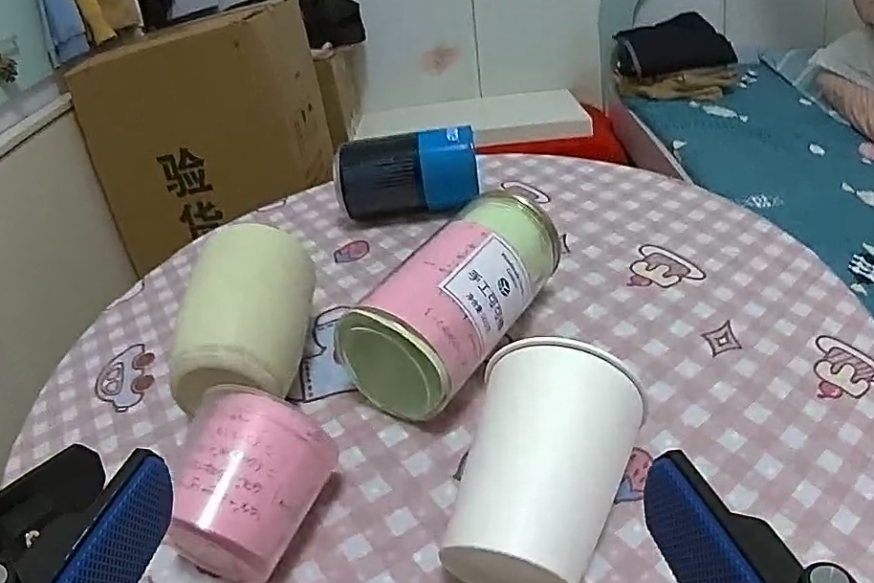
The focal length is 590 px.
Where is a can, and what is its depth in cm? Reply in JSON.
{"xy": [448, 320], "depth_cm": 27.5}
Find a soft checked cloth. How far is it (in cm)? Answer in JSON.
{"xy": [740, 415], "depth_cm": 25.8}
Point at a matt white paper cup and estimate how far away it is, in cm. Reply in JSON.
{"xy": [544, 468], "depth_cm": 19.8}
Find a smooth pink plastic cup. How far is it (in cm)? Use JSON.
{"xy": [252, 492], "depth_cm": 21.6}
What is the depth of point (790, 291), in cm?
32.4
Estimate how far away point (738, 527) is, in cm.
8.0
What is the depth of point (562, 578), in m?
0.18
